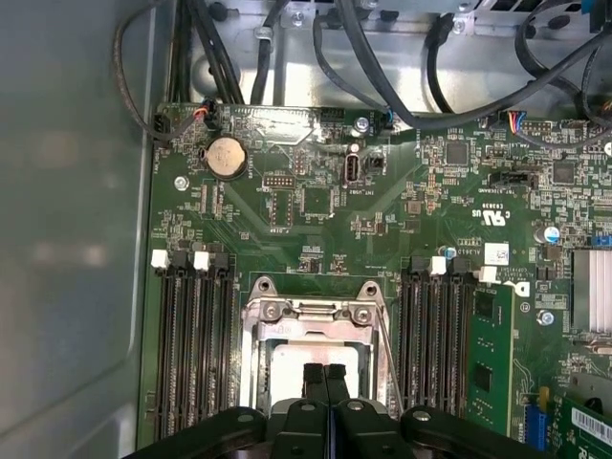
From the look of it, the spot at pixel (170, 220) is 20.0 cm from the camera.
Comparing how far the spot at pixel (312, 99) and the cpu at (288, 367) are from the camera, the nearer is the cpu at (288, 367).
Between the spot at pixel (312, 99) and the cpu at (288, 367), the distance is 14.7 cm.
Measured from the camera, the spot at pixel (519, 251) is 20.0 cm away.
The z-distance from the camera to the spot at pixel (561, 41) is 22.1 cm.
From the viewpoint of this photo, the spot at pixel (375, 309) is 19.3 cm away.
The scene depth at the spot at pixel (349, 189) is 20.2 cm.
